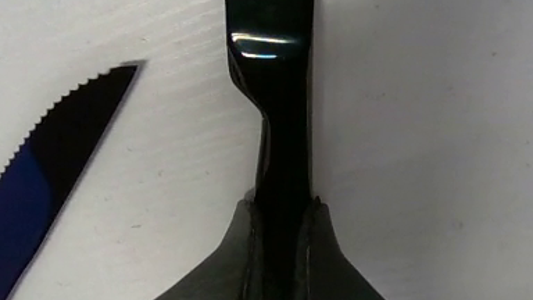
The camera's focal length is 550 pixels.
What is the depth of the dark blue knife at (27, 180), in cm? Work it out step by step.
Actual size ≈ 1.7 cm
Edge pixels: (6, 168), (64, 202)
Size in pixels = √((64 − 6)² + (202 − 168)²) = 67 px
Depth = focal length × actual size ÷ size in pixels = 550 × 1.7 ÷ 67 = 14.0 cm
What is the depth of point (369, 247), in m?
0.154
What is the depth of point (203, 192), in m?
0.145
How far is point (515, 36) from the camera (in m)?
0.118
